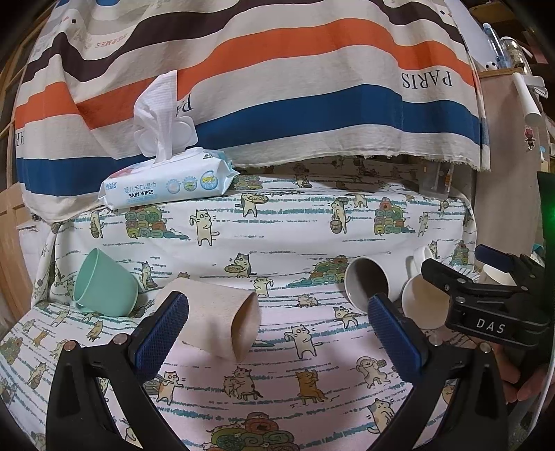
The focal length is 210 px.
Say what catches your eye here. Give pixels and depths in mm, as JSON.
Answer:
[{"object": "striped cloth", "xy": [278, 87], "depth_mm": 288}, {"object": "white mug", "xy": [421, 305], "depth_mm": 221}, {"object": "mint cup", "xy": [104, 283], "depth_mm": 217}, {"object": "baby wipes pack", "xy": [167, 184], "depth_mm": 259}, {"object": "white cup", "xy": [368, 283], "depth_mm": 311}, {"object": "beige cup", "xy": [222, 319], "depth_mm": 177}]

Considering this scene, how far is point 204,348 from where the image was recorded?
0.19 metres

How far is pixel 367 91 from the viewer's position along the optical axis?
9.55 inches

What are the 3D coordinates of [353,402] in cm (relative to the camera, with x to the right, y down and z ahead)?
(7.1, 15.5, 13.9)

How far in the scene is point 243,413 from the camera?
5.27 inches

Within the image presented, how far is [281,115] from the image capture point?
12.21 inches

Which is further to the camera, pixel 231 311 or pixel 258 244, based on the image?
pixel 258 244

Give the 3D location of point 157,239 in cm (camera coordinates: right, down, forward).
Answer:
(-17.8, 1.2, 28.4)

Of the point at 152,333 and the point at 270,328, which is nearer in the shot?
the point at 152,333

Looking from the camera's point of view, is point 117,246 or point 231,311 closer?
point 231,311

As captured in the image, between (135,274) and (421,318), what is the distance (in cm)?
43.7

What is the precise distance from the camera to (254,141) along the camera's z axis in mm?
339

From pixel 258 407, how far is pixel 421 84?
0.56 m

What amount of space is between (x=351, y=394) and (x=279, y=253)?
0.21 metres

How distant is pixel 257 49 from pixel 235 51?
39 mm

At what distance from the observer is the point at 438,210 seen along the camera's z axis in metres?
0.35

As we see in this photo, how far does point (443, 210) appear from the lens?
0.36 m

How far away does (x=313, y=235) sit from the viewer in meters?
0.31
